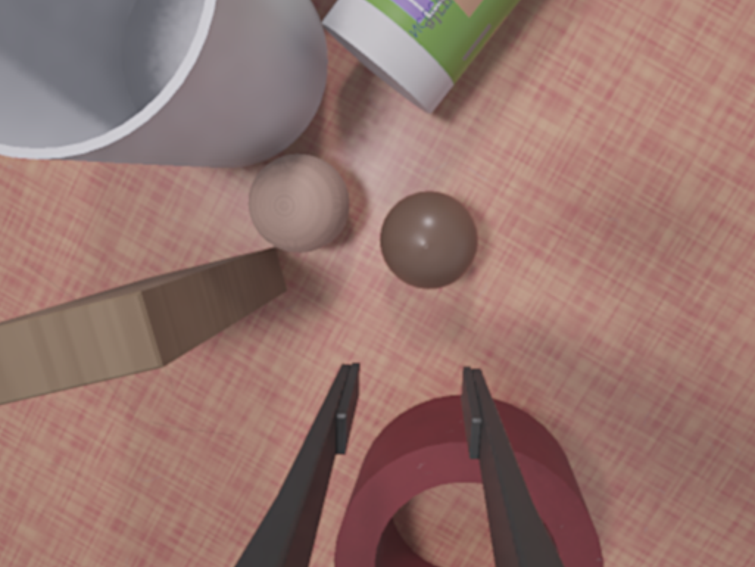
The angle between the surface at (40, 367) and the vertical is 90 degrees.
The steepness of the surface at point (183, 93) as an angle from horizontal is 89 degrees.
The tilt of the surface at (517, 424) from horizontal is 90 degrees.
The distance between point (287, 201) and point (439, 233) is 6.1cm.
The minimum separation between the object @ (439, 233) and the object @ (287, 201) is 1.6cm.
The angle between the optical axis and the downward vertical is 14 degrees.
